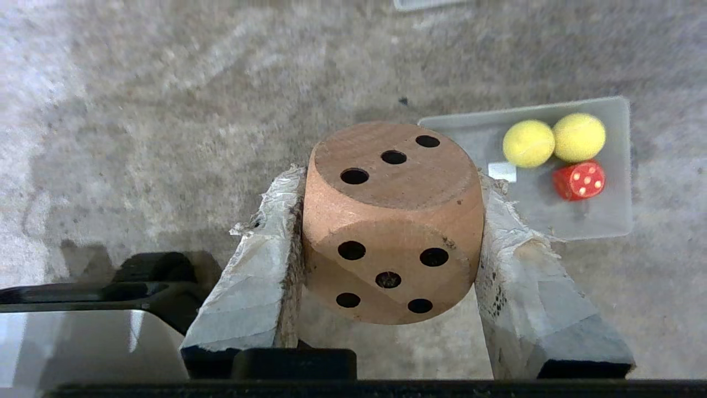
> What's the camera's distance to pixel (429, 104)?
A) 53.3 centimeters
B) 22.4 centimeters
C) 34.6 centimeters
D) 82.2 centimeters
A
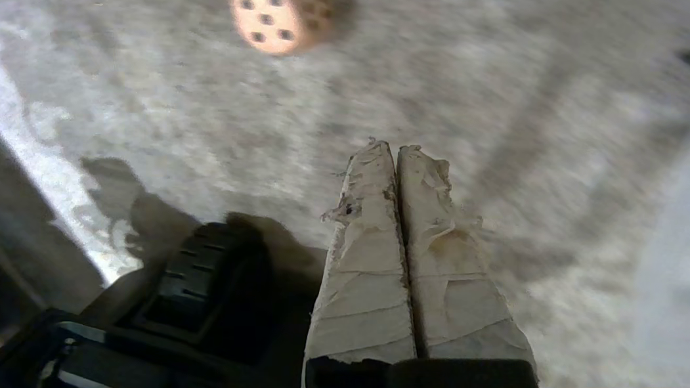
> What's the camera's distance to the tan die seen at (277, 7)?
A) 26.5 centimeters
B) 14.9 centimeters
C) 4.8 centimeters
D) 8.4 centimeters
A
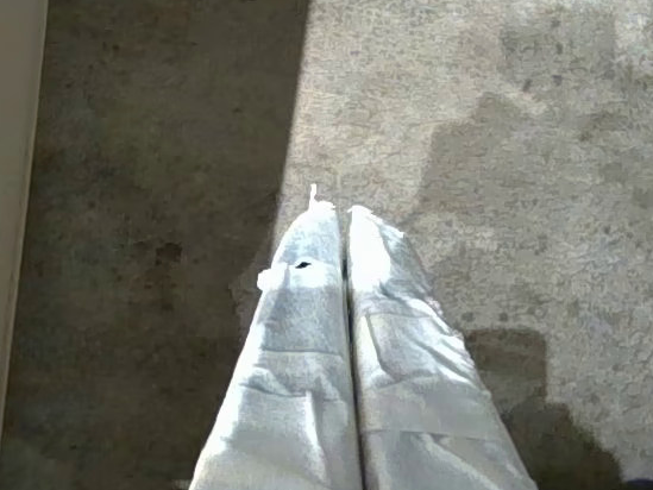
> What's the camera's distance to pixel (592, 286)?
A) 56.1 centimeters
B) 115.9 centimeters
A
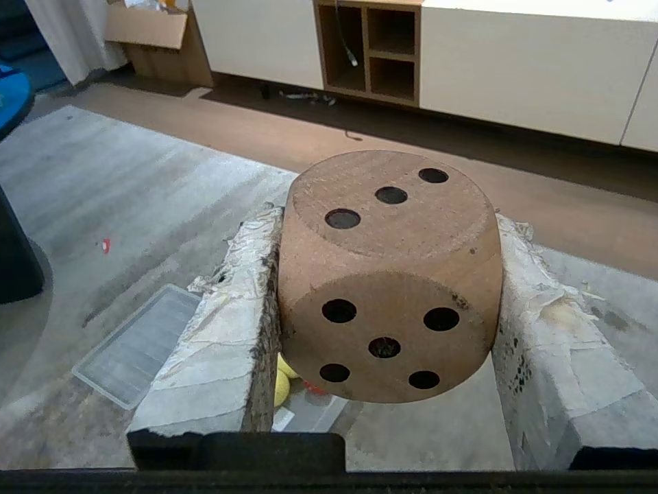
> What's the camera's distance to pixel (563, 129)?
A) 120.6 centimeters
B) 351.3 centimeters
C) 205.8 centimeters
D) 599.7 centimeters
A
